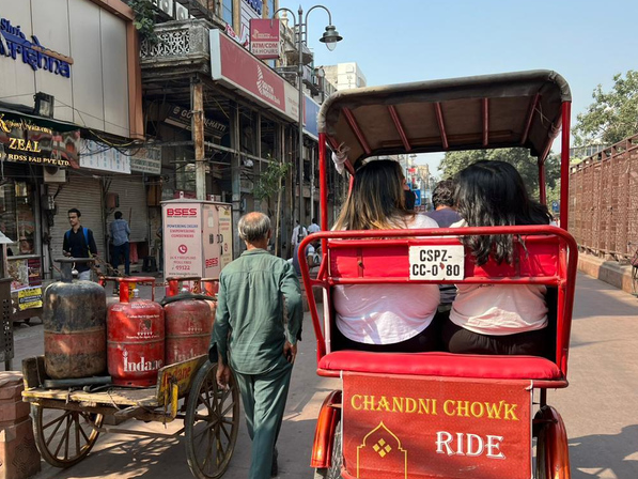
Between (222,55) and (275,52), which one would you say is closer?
(222,55)

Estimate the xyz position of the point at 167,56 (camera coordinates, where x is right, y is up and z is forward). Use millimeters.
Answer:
(-3899, 4703, 13807)

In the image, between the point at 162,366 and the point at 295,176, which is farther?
the point at 295,176

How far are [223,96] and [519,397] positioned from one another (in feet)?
51.8

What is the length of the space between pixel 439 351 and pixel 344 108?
136 cm

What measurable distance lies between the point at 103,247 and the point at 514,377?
14.3 metres

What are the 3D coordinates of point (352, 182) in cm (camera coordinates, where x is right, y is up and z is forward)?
(20, 36, 343)

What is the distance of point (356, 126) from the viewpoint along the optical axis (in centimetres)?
365

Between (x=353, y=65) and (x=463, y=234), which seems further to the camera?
(x=353, y=65)

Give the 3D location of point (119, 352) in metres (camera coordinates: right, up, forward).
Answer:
(-1.31, -0.74, 3.48)

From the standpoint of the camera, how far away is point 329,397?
108 inches

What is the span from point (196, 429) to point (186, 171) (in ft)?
45.9

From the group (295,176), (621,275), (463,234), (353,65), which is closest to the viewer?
(463,234)

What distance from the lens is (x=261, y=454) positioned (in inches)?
127

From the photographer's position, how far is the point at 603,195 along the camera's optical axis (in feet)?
56.2

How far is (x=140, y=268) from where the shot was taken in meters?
16.9

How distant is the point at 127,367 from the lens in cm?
348

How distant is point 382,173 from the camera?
281 centimetres

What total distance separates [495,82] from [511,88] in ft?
0.26

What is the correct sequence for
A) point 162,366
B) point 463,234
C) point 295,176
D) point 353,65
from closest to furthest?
point 463,234, point 162,366, point 295,176, point 353,65

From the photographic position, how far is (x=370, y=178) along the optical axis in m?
2.82

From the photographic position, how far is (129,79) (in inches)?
545

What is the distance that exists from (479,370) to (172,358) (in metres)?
2.22
